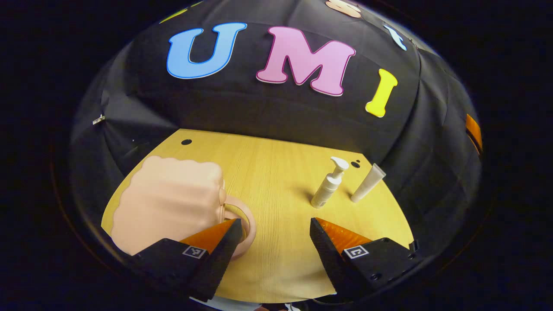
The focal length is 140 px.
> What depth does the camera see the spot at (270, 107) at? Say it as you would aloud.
fifty-eight centimetres
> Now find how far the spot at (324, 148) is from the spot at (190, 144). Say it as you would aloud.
seventy-one centimetres
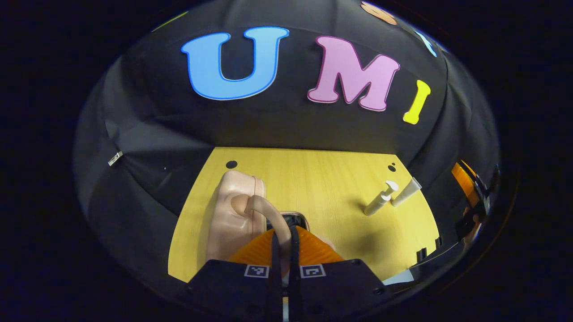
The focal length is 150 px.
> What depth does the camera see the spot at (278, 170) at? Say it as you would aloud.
sixty-five centimetres
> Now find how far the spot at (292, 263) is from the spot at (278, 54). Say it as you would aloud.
fifty-three centimetres
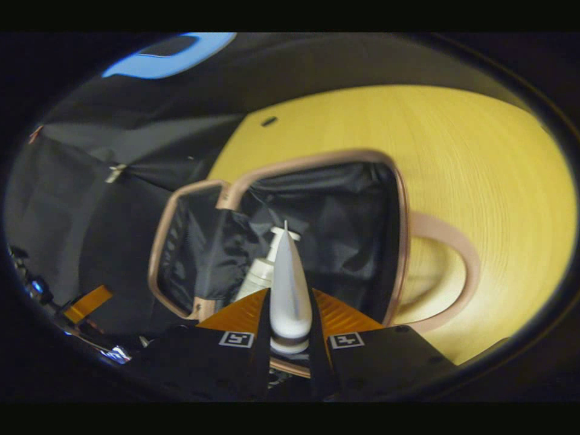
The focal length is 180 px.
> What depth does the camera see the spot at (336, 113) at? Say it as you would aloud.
thirty-three centimetres
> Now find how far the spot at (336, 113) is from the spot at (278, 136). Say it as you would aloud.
fifteen centimetres
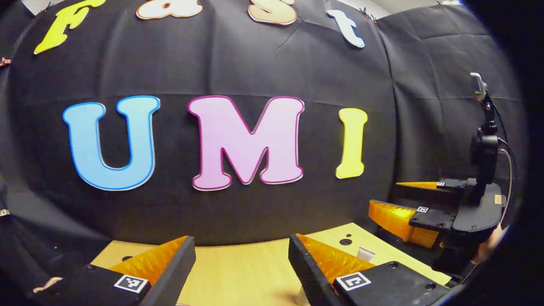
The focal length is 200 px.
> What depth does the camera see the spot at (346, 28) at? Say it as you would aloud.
seventy-nine centimetres
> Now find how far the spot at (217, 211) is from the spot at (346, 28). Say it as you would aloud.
one hundred seventeen centimetres
